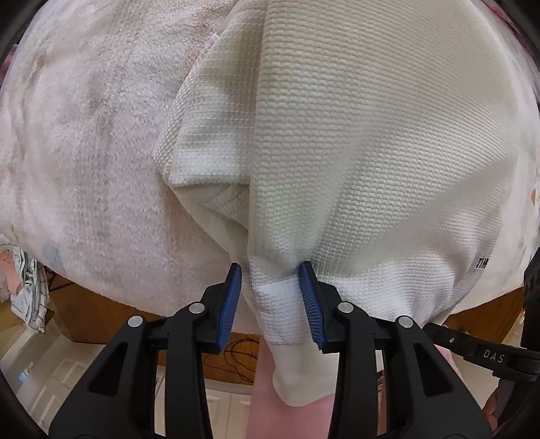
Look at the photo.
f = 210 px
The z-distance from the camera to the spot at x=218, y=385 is 1.150 metres.
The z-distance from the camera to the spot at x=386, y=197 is 0.115 metres.
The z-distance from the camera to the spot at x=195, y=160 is 0.113 metres.
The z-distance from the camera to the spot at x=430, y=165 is 0.104 metres.
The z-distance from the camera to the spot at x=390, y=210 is 0.118 metres.
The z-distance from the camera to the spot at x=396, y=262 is 0.147 metres.
